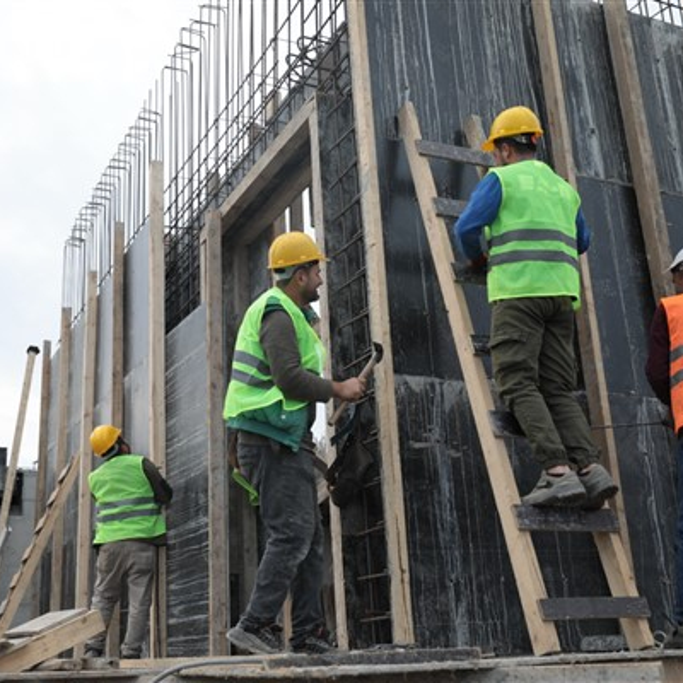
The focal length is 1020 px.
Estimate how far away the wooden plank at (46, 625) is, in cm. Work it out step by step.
Edge pixels: (7, 638), (82, 608)
True size ≈ 33.8 cm
Size in pixels = √((82 - 7)² + (638 - 608)²) = 81 px
Distance = focal length × true size / size in pixels = 1020 × 33.8 / 81 = 425.6 cm
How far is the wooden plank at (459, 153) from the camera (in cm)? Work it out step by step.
Edge pixels: (415, 146), (493, 159)
True size ≈ 39.7 cm
Size in pixels = √((493 - 415)² + (159 - 146)²) = 79 px
Distance = focal length × true size / size in pixels = 1020 × 39.7 / 79 = 512.6 cm
